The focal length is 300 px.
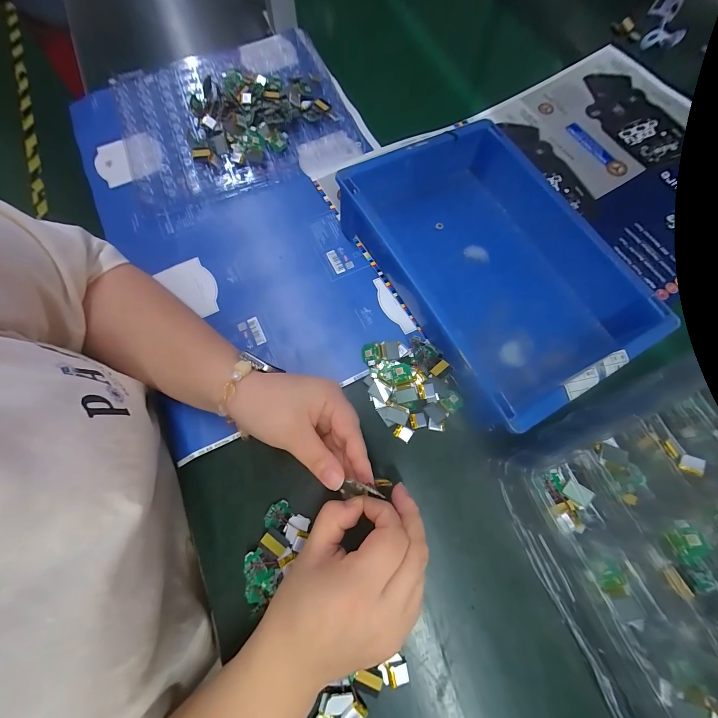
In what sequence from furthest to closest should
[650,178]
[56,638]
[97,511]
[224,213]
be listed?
[650,178], [224,213], [97,511], [56,638]

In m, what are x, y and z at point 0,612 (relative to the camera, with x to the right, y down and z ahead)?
(-0.159, 0.113, 0.135)

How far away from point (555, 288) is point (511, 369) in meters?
0.136

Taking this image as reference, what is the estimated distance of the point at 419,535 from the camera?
20.4 centimetres

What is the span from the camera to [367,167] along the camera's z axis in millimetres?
317

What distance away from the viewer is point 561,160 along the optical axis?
44.1cm

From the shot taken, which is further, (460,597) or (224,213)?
(224,213)

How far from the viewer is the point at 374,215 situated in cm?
29.8

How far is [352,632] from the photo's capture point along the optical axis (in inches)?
6.76

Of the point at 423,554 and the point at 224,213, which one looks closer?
the point at 423,554

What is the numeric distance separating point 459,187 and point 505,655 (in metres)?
0.494

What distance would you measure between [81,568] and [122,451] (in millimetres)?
63

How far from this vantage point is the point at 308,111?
0.410 m

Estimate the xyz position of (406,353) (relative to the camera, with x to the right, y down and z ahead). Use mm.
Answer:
(50, -5, 321)

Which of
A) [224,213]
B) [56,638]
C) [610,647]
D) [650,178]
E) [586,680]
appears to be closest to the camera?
[56,638]

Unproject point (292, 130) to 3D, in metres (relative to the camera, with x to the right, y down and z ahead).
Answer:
(-0.088, -0.301, 0.402)

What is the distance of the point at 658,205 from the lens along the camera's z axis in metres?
0.415

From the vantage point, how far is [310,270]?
0.360 meters

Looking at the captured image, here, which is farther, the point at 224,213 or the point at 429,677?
the point at 224,213

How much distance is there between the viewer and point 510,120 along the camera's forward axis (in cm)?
46.6

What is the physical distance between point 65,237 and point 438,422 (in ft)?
1.183

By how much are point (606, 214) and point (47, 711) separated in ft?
2.142

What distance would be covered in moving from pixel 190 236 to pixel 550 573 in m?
0.500
